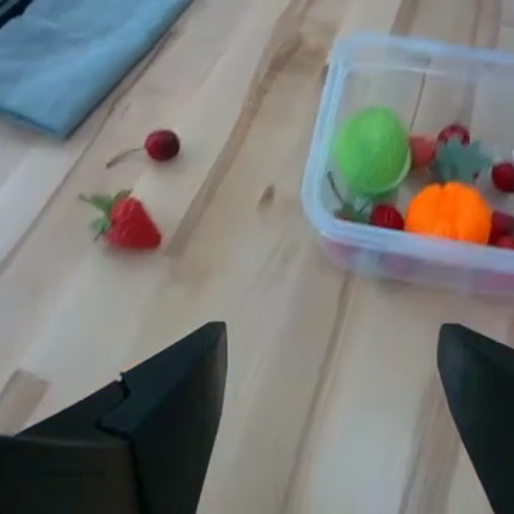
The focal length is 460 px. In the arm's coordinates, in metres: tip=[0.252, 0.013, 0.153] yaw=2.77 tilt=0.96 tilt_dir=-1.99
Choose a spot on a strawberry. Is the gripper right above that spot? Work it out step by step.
Strawberry: pixel (129, 223)
Going straight down, the gripper lands at: (292, 473)
Error right in the image ≈ -0.103 m
Error up in the image ≈ 0.136 m
Image right, in the arm's axes = (cos(yaw), sin(yaw)) = (cos(2.77), sin(2.77)) = (-0.932, 0.363)
Image up, in the arm's axes = (-sin(yaw), cos(yaw)) = (-0.363, -0.932)
Move = error right · image right + error up · image up = -0.103 · (-0.932, 0.363) + 0.136 · (-0.363, -0.932) = (0.047, -0.164) m
Target = tip + move = (0.252, 0.013) + (0.047, -0.164) = (0.299, -0.151) m
Distance to move = √(0.047² + (-0.164)²) = 0.171 m
Lined up (within 0.02 m)? 0.171 ≥ 0.02, so no
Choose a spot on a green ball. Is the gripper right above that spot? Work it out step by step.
Green ball: pixel (371, 150)
Going straight down, the gripper lands at: (292, 473)
Error right in the image ≈ 0.046 m
Error up in the image ≈ 0.178 m
Image right, in the arm's axes = (cos(yaw), sin(yaw)) = (cos(2.77), sin(2.77)) = (-0.932, 0.363)
Image up, in the arm's axes = (-sin(yaw), cos(yaw)) = (-0.363, -0.932)
Move = error right · image right + error up · image up = 0.046 · (-0.932, 0.363) + 0.178 · (-0.363, -0.932) = (-0.107, -0.149) m
Target = tip + move = (0.252, 0.013) + (-0.107, -0.149) = (0.145, -0.136) m
Distance to move = √((-0.107)² + (-0.149)²) = 0.183 m
Lined up (within 0.02 m)? 0.183 ≥ 0.02, so no
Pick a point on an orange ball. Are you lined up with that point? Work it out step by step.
Orange ball: pixel (447, 214)
Going straight down, the gripper lands at: (292, 473)
Error right in the image ≈ 0.089 m
Error up in the image ≈ 0.135 m
Image right, in the arm's axes = (cos(yaw), sin(yaw)) = (cos(2.77), sin(2.77)) = (-0.932, 0.363)
Image up, in the arm's axes = (-sin(yaw), cos(yaw)) = (-0.363, -0.932)
Move = error right · image right + error up · image up = 0.089 · (-0.932, 0.363) + 0.135 · (-0.363, -0.932) = (-0.132, -0.094) m
Target = tip + move = (0.252, 0.013) + (-0.132, -0.094) = (0.120, -0.081) m
Distance to move = √((-0.132)² + (-0.094)²) = 0.162 m
Lined up (within 0.02 m)? 0.162 ≥ 0.02, so no
